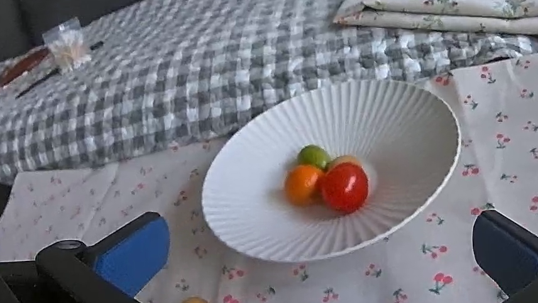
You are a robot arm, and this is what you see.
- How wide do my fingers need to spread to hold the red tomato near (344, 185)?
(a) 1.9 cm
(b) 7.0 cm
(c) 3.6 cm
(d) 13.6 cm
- c
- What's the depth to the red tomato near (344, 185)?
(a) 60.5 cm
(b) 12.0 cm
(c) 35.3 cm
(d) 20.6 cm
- c
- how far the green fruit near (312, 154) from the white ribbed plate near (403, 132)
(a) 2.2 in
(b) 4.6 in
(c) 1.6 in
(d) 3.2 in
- d
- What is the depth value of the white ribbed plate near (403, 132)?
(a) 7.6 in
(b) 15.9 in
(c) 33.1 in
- b
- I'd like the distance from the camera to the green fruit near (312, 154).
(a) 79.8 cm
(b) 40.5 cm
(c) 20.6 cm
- b
